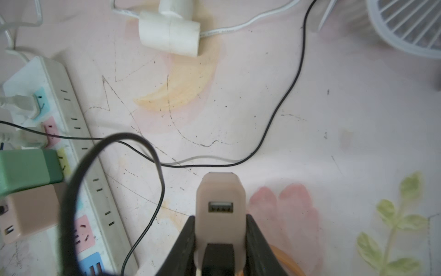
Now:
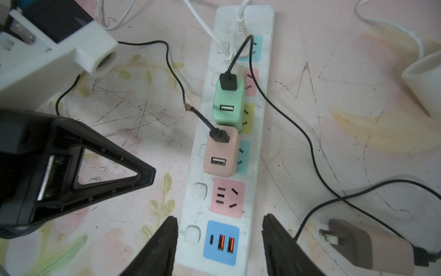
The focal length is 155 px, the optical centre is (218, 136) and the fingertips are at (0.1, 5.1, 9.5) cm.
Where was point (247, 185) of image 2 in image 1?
[88, 214]
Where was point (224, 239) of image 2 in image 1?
[93, 268]
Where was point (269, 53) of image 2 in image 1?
[56, 95]
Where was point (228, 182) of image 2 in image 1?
[77, 222]
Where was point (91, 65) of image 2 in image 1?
out of view
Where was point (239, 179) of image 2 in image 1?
[81, 214]
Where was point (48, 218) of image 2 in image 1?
out of view
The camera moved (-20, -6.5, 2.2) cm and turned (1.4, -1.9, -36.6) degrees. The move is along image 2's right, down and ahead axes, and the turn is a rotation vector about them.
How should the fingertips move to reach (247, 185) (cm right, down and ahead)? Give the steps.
Same point in image 1: (88, 214)
Lens distortion: small
With the camera's turn undone = (88, 214) rotated by (-1.4, 1.9, 36.6) degrees = (74, 127)
Shift in x = 74 - 247 = -173 px
Pixels from centre = 74 - 218 = -144 px
Depth = (focal length * move right - pixels from centre * move ahead) / shift = (155 * (-20) - (-144) * 2.2) / (-173) = (-3100 - (-316.8)) / (-173) = -2783.2 / (-173) = 16.1 cm
Right of the camera: about 3.1 cm
Down from the camera: about 4.8 cm
Offset = (right, down, depth) - fingertips = (3.1, 4.8, 16.1) - (0.1, 5.1, 9.5) = (3.0, -0.3, 6.6) cm
Is that point where the fingertips would close? no
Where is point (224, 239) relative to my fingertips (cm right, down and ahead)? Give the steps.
Same point in image 1: (93, 268)
Lens distortion: small
With the camera's turn undone = (93, 268) rotated by (-1.4, 1.9, 36.6) degrees = (46, 172)
Shift in x = 46 - 224 = -178 px
Pixels from centre = 46 - 218 = -172 px
Depth = (focal length * move right - pixels from centre * move ahead) / shift = (155 * (-20) - (-172) * 2.2) / (-178) = (-3100 - (-378.4)) / (-178) = -2721.6 / (-178) = 15.3 cm
Right of the camera: about 0.6 cm
Down from the camera: about 9.5 cm
Offset = (right, down, depth) - fingertips = (0.6, 9.5, 15.3) - (0.1, 5.1, 9.5) = (0.5, 4.4, 5.8) cm
Is that point where the fingertips would close? no
